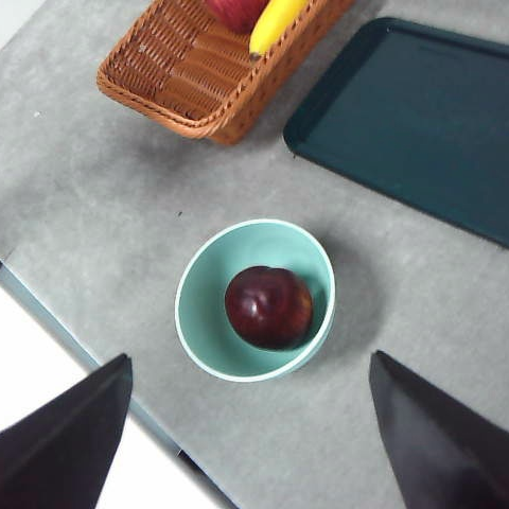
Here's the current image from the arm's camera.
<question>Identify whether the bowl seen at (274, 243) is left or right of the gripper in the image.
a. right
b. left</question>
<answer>a</answer>
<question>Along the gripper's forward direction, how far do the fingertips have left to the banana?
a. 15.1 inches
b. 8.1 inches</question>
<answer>a</answer>
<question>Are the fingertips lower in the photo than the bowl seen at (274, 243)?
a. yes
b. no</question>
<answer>a</answer>
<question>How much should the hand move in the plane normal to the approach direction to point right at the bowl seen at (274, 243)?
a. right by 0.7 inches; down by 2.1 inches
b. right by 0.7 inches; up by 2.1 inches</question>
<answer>a</answer>
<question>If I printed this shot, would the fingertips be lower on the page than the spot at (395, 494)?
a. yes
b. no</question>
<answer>b</answer>
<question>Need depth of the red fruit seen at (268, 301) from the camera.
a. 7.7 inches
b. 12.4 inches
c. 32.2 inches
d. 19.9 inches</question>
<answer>b</answer>
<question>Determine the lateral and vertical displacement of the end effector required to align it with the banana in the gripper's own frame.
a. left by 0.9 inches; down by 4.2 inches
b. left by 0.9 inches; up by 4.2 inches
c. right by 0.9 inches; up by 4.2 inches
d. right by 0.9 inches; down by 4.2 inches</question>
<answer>c</answer>
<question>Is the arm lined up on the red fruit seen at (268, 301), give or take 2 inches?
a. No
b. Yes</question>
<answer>a</answer>
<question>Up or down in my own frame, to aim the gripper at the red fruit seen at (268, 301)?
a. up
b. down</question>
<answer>b</answer>
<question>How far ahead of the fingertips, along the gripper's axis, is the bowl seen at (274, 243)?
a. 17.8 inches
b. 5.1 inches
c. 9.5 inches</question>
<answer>c</answer>
